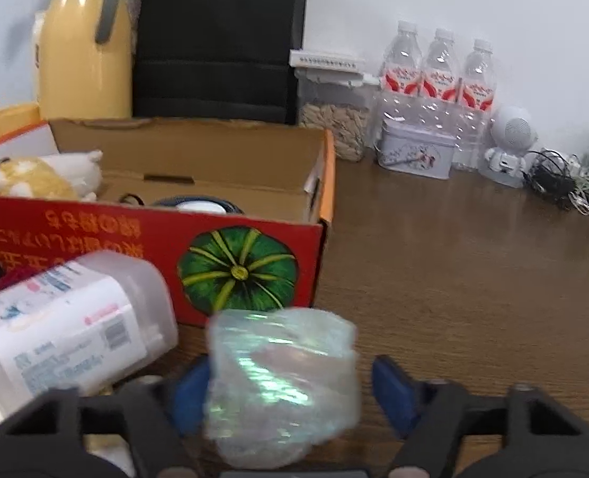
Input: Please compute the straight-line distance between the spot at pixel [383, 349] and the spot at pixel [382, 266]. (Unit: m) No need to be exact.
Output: 0.10
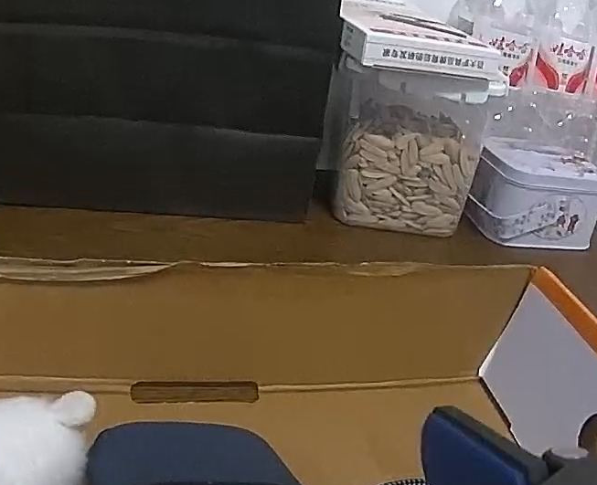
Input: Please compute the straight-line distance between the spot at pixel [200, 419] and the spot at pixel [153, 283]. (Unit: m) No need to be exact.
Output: 0.07
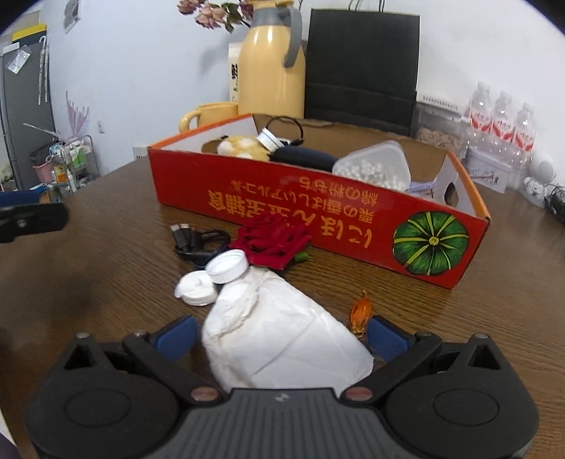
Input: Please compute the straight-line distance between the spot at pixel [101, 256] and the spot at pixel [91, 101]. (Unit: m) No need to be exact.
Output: 1.64
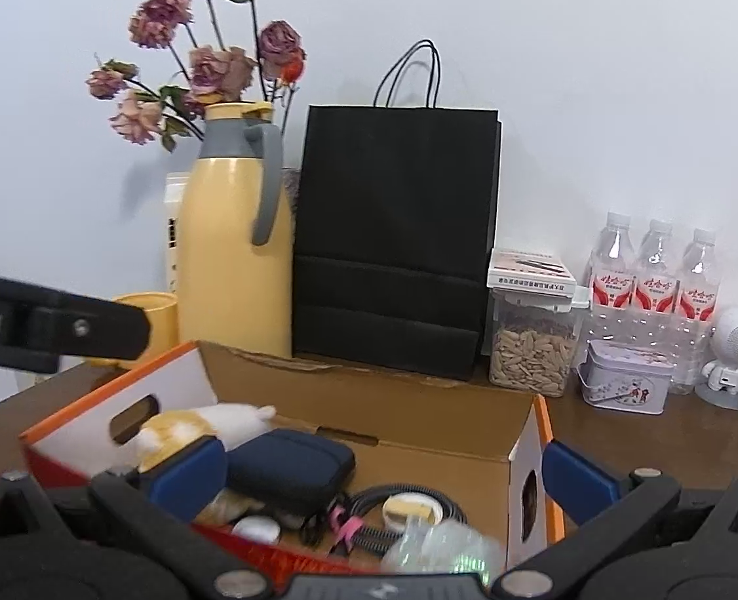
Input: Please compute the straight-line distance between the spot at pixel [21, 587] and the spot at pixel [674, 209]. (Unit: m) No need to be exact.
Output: 0.72
